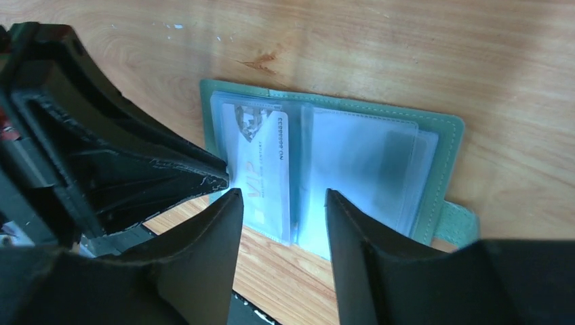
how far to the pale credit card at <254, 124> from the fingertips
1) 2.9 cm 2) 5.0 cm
2) 5.0 cm
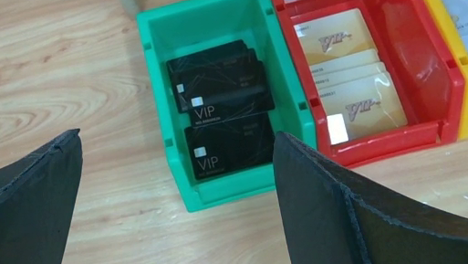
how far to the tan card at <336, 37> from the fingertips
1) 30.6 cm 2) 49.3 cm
1) 30.6 cm
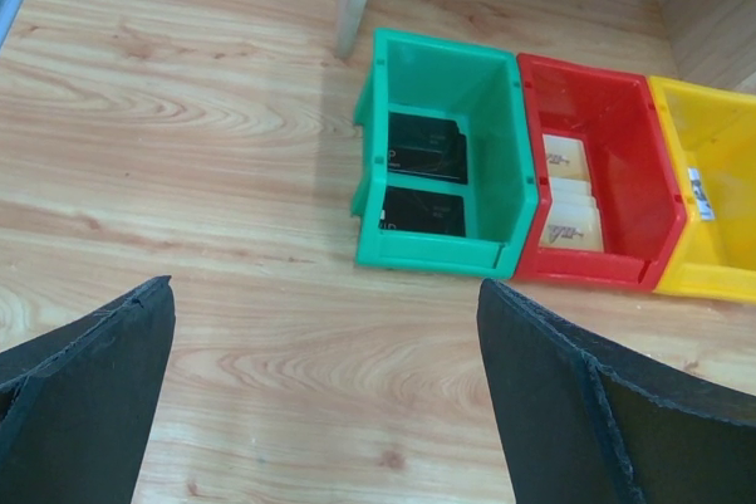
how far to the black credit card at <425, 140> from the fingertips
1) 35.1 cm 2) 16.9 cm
1) 35.1 cm
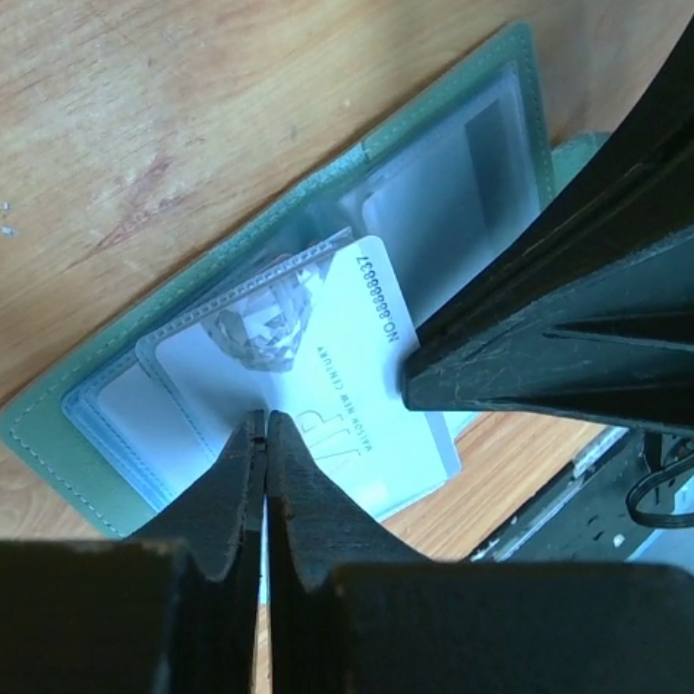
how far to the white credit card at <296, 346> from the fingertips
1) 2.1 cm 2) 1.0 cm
1) 2.1 cm
